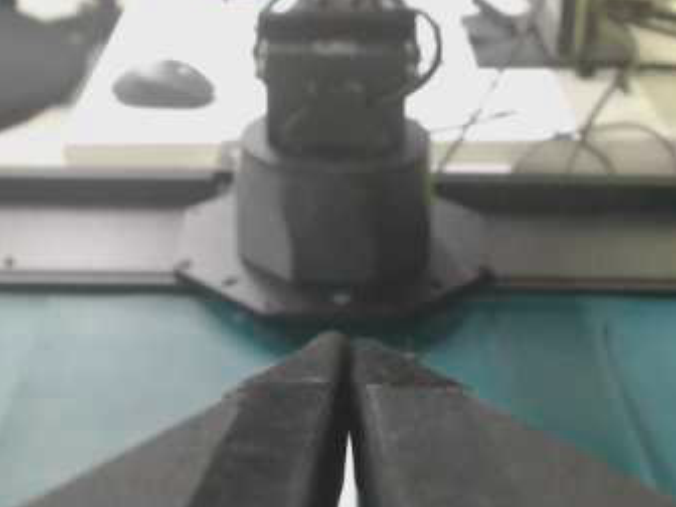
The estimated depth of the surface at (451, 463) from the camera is 4.2 inches.
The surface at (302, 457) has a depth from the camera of 4.3 inches.
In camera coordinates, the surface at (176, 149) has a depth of 37.8 inches.
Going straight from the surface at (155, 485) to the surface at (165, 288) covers 22.3 inches.
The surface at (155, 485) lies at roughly 4.0 inches from the camera.
